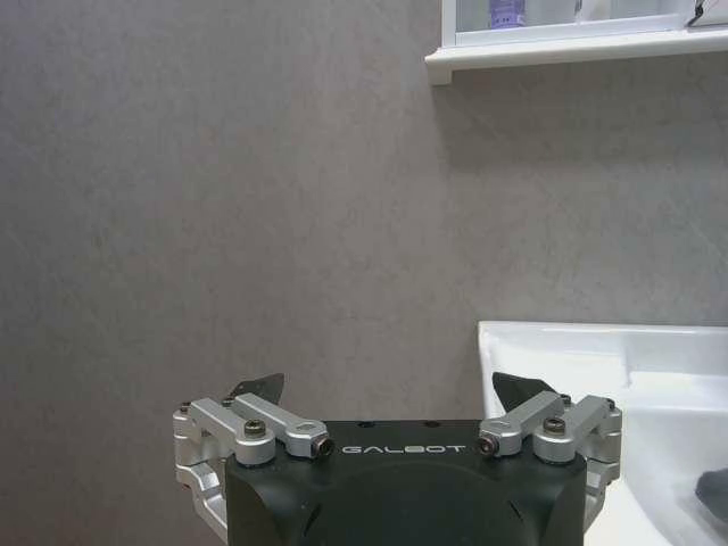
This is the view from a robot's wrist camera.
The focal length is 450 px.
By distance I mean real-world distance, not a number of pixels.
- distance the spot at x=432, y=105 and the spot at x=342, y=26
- Straight line: 2.5 in.
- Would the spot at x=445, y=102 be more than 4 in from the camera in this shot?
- Yes.
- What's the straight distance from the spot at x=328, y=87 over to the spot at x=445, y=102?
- Best guess: 2.5 in.
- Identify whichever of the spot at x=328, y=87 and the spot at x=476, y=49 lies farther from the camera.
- the spot at x=328, y=87
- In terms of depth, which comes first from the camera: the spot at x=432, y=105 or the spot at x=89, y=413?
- The spot at x=432, y=105, I think.
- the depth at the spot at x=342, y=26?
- It's 9.1 in away.
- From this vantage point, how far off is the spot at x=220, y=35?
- Maybe 9.6 in.
